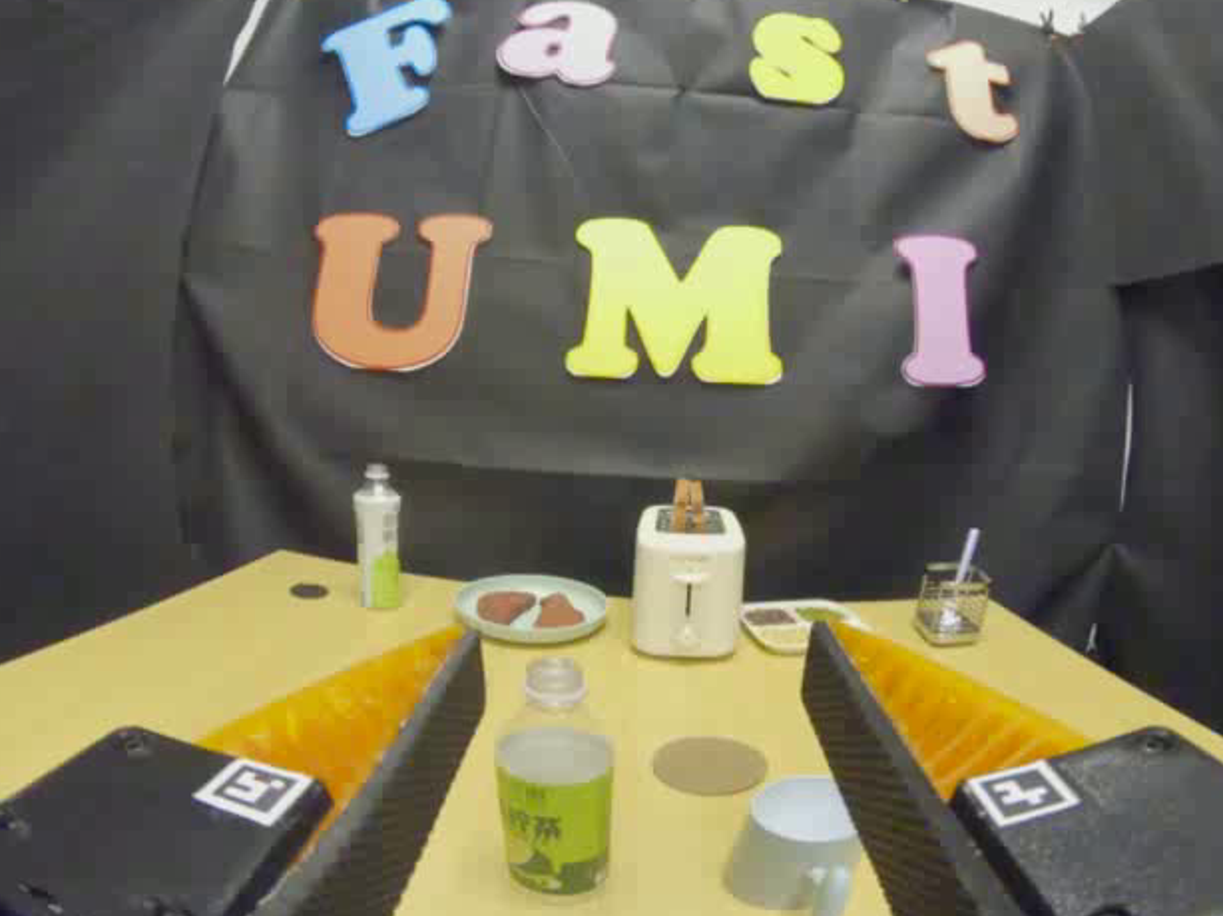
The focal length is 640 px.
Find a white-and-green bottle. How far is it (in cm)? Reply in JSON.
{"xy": [379, 538], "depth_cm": 70.7}
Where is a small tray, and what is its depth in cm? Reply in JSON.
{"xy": [793, 624], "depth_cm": 74.5}
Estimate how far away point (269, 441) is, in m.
0.90
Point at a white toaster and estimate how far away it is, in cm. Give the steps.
Location: (688, 582)
Opposite edges: (635, 578), (744, 586)
Size in pixels = sqrt((744 - 635)^2 + (586 - 578)^2) = 109 px
Physical size ≈ 12.1 cm
Distance from the camera = focal length * physical size / size in pixels = 640 * 12.1 / 109 = 71.0 cm
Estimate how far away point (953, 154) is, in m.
1.05
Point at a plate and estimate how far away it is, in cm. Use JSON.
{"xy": [530, 610], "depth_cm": 74.7}
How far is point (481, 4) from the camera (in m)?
1.05
